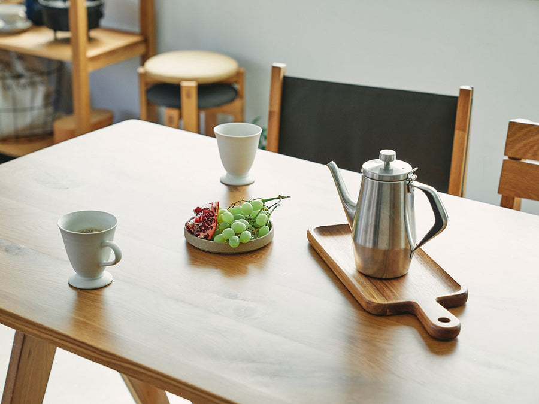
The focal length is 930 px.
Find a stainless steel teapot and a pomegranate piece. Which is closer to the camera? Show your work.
Stainless steel teapot: pixel (387, 215), depth: about 138.9 cm
Pomegranate piece: pixel (203, 221), depth: about 152.9 cm
Depths: 138.9 < 152.9
Closer: stainless steel teapot
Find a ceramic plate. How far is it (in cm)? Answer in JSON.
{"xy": [226, 246], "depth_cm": 150.2}
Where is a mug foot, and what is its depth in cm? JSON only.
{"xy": [90, 282], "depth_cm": 140.2}
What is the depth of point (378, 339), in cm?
131.0
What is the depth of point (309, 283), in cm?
143.7
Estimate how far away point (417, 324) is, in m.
1.35
